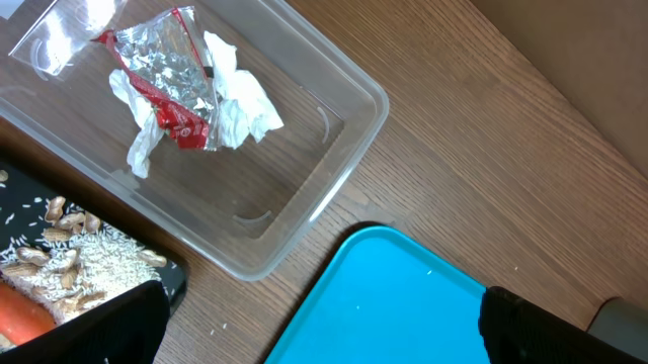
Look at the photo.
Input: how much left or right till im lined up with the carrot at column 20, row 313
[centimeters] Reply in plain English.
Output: Measured sideways from the fingers, the position of the carrot at column 20, row 313 is 26.6 cm left.
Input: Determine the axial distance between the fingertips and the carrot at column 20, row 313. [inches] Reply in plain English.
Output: Only counting the approach direction, the carrot at column 20, row 313 is forward of the fingertip plane by 5.3 in.
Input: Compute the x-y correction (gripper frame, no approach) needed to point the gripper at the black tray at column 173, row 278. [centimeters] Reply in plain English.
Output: The in-plane displacement from the gripper axis to the black tray at column 173, row 278 amounts to 14.9 cm left and 15.4 cm down.
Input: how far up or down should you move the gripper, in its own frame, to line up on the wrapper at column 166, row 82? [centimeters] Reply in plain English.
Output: In the end effector's frame, the vertical correction needed to align with the wrapper at column 166, row 82 is 2.7 cm up.
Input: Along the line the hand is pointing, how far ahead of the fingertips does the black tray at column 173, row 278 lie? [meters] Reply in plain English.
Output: Along where the gripper points, the separation between its tips and the black tray at column 173, row 278 is 0.176 m.
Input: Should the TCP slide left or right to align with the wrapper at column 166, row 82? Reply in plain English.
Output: With the gripper as reference, the wrapper at column 166, row 82 sits to the left.
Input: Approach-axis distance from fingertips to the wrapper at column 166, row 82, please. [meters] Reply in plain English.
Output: For the fingertips to be even with the wrapper at column 166, row 82, the arm must advance 0.213 m.
